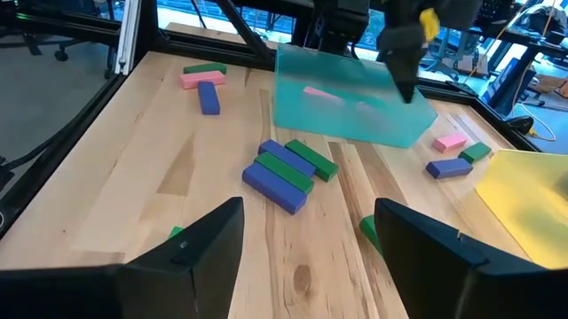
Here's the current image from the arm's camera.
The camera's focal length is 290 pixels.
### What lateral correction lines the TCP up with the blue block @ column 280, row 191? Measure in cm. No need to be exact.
Left 2 cm

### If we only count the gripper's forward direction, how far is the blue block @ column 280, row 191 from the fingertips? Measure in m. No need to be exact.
0.19 m

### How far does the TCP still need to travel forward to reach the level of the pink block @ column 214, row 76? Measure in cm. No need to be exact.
41 cm

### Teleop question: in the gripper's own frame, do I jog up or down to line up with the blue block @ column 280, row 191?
Down

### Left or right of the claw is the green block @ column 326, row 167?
Right

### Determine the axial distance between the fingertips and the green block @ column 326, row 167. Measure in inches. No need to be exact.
10 in

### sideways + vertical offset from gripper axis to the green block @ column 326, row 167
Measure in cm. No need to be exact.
Right 4 cm, down 8 cm

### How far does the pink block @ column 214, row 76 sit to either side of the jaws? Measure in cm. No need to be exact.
Left 14 cm

